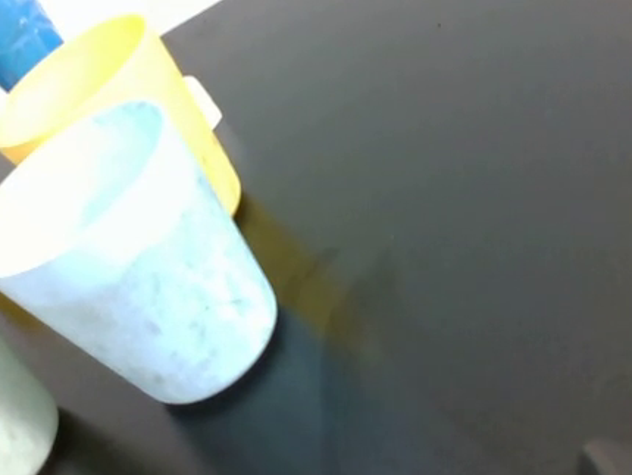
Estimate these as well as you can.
In the real scene, point x=87, y=144 and point x=616, y=236 are separated by 16.5 cm, point to point.
By my estimate, point x=87, y=144 is 29.0 cm from the camera.
Looking at point x=472, y=83 and point x=118, y=330, the camera sits closer to point x=118, y=330.
